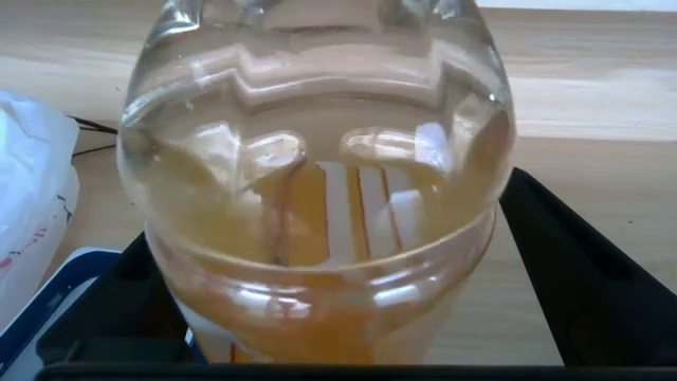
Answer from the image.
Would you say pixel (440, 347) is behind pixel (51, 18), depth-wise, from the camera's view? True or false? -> false
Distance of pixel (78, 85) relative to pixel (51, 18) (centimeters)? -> 7.5 centimeters
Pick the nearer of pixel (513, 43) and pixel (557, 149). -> pixel (513, 43)
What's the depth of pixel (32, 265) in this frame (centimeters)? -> 23.1 centimeters
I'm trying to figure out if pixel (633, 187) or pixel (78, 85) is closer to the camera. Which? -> pixel (633, 187)
